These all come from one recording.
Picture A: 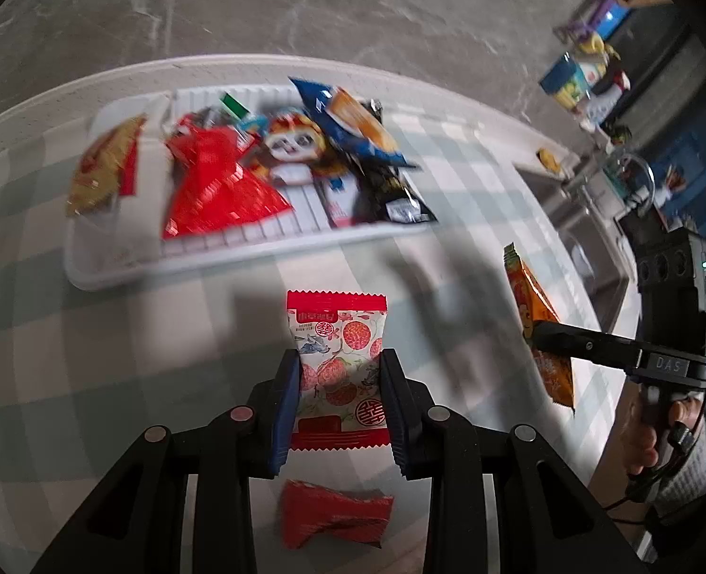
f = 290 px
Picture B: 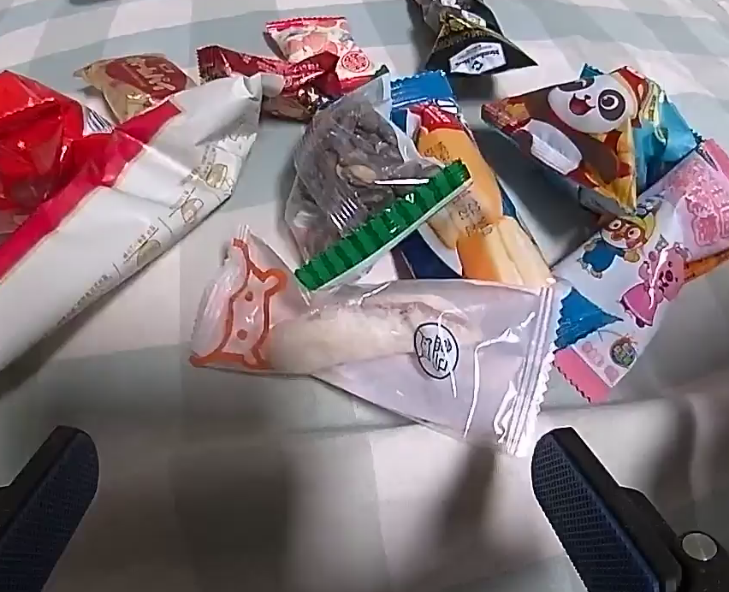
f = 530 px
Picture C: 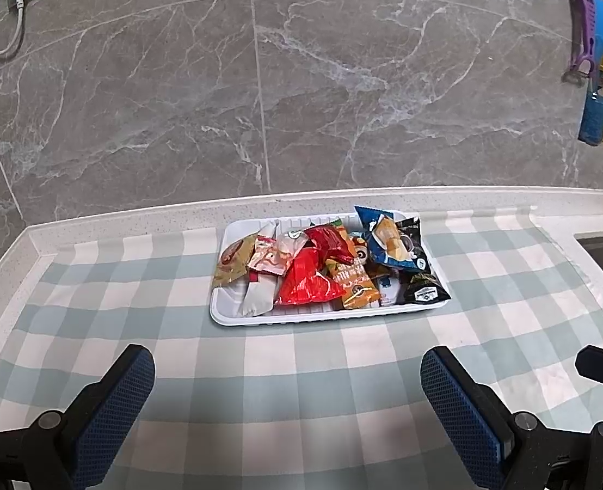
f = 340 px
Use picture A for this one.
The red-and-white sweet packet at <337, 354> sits 5 in from the camera.
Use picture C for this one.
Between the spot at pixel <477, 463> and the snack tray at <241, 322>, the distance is 12 in.
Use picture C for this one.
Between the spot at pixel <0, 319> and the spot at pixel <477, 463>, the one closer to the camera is the spot at pixel <477, 463>.
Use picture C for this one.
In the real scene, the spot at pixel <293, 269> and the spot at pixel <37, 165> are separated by 18 in, point to point.
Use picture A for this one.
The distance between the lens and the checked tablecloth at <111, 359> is 5 in.
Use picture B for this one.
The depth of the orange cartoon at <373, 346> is 6 in.
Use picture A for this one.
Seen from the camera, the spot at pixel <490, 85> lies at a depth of 15 in.
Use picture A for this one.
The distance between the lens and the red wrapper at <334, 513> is 5 in.
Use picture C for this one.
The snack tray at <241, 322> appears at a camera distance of 13 in.
